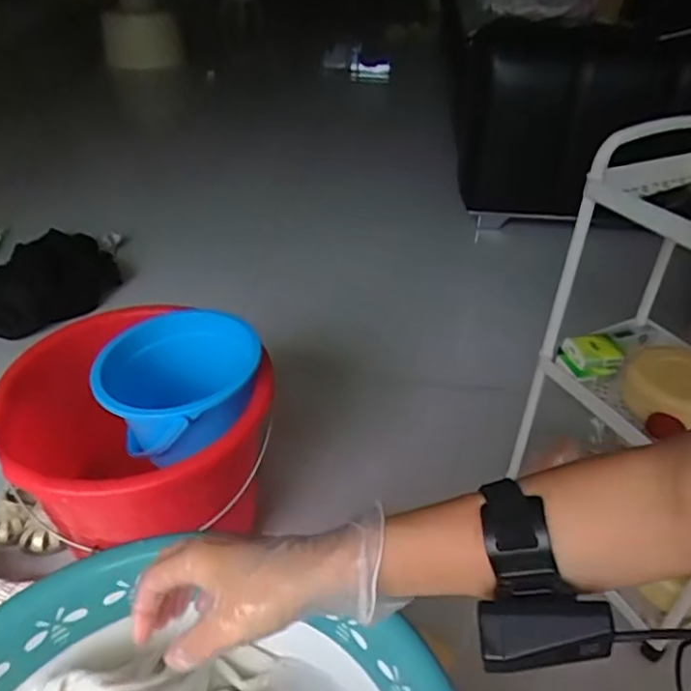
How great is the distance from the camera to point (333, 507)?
1.465 m

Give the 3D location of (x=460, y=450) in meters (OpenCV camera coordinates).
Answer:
(0.259, 0.238, 1.388)

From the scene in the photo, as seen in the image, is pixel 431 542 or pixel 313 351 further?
pixel 313 351

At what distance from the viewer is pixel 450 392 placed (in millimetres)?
1294

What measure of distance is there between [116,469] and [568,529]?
0.769 meters

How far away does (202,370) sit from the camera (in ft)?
2.736

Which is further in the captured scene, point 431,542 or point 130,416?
point 130,416

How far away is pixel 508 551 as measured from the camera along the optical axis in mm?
343

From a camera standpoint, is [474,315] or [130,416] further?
[474,315]

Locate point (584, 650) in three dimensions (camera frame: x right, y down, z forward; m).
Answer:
(0.126, 0.162, 0.325)

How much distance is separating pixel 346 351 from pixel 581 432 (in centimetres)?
47.7

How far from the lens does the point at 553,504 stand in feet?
1.169

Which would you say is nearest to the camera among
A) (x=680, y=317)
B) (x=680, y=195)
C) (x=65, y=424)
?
(x=680, y=195)

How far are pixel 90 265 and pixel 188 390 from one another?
810 millimetres

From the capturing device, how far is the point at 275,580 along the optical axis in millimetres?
348

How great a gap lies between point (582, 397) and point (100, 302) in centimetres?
114.4

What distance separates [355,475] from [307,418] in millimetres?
192

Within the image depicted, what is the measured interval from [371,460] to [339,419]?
13.7 cm

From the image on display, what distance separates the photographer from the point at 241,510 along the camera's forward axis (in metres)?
0.931

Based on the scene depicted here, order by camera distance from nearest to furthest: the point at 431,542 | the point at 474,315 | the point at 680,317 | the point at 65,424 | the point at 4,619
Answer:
the point at 431,542, the point at 4,619, the point at 65,424, the point at 474,315, the point at 680,317

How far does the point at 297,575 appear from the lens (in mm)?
348

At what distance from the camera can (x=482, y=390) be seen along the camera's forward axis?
1.274 m

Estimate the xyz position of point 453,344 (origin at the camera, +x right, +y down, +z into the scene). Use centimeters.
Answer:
(21.5, -0.2, 122.2)
